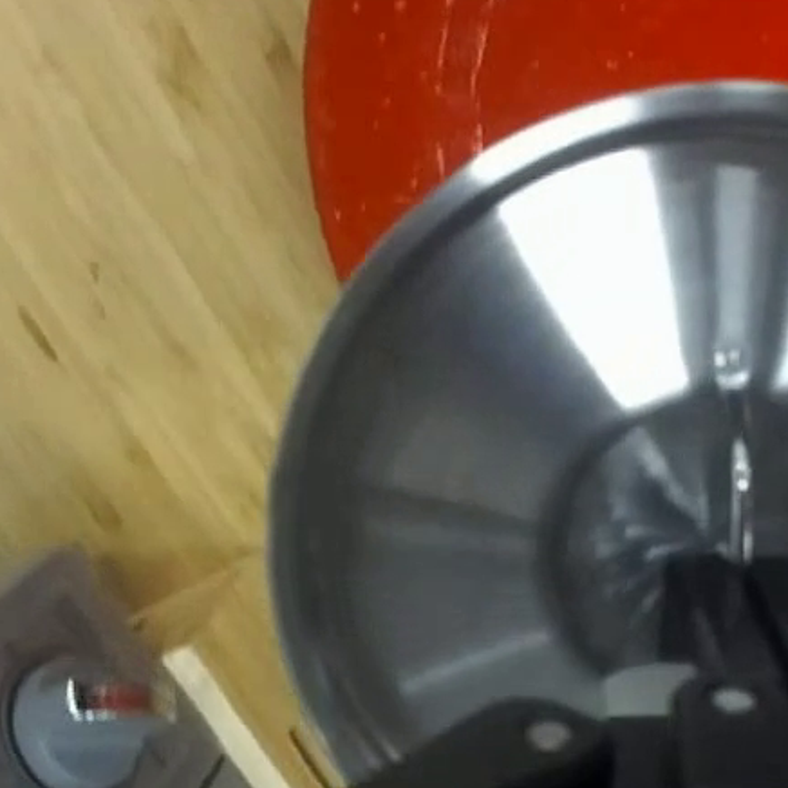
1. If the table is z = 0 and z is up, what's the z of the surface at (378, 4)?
approximately 25 millimeters
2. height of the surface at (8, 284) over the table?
approximately 0 millimeters
